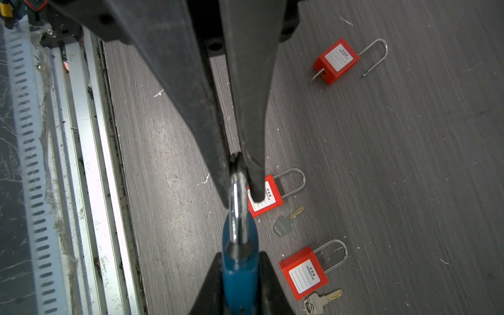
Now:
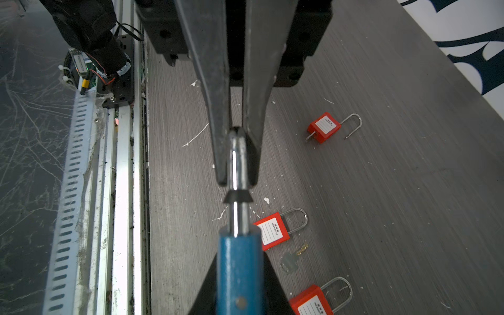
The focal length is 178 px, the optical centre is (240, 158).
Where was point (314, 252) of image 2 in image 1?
[311, 215]
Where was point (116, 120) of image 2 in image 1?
[65, 64]
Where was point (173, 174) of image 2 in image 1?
[146, 133]
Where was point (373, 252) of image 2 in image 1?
[376, 212]
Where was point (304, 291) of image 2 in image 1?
[296, 254]
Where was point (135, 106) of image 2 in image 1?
[86, 43]
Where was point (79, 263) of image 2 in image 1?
[59, 234]
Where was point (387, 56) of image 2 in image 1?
out of view
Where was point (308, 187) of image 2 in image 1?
[309, 143]
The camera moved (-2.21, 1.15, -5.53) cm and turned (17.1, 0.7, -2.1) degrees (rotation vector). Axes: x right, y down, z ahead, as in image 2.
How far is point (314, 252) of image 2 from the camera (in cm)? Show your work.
Same point in image 1: (311, 215)
Lens distortion: small, but non-square pixels can throw off triangulation
Depth by eye ~ 26.6 cm
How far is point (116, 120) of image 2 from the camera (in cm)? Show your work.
Same point in image 1: (65, 64)
Lens distortion: small, but non-square pixels can throw off triangulation
Depth by eye ~ 35.4 cm
